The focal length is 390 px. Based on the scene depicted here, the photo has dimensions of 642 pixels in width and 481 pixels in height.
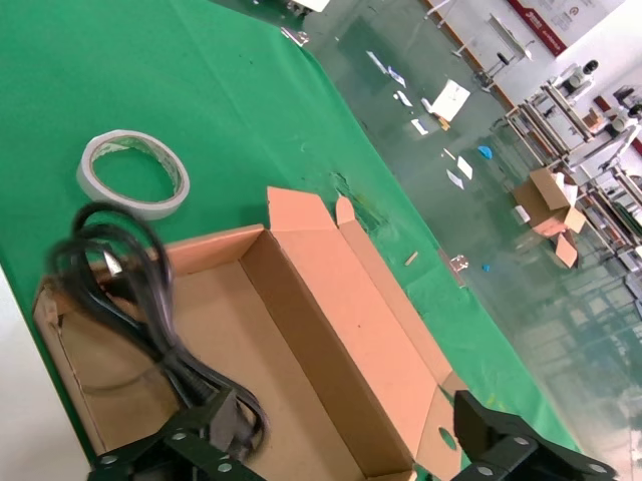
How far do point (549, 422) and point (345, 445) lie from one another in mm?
425

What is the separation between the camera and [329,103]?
715 millimetres

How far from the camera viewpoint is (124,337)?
263 millimetres

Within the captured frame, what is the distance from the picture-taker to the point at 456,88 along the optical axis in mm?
3629

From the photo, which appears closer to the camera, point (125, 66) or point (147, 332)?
point (147, 332)

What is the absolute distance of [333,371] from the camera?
0.346 m

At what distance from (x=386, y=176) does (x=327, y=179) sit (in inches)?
6.80

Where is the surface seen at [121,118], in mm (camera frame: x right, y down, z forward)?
(-201, -124, 389)

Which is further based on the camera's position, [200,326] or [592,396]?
[592,396]

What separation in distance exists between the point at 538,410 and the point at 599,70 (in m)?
7.252

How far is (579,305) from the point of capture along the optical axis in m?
3.862

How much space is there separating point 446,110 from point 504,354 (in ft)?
11.731

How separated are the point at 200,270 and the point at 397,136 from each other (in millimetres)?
2900

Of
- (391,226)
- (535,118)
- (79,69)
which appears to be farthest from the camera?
(535,118)

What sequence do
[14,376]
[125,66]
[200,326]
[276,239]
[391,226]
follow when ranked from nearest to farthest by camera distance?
[14,376] < [200,326] < [276,239] < [125,66] < [391,226]

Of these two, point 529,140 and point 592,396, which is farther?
point 529,140

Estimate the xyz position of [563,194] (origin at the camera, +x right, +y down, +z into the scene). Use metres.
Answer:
(2.188, -0.439, 3.552)

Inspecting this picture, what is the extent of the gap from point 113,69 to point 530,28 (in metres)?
7.545

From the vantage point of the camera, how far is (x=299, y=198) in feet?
1.465

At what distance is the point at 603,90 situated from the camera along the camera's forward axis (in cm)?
601.9

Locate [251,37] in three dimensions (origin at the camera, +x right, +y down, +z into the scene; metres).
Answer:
(-0.122, -0.349, 0.662)

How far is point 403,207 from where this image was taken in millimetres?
678

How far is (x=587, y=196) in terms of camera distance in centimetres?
567.6
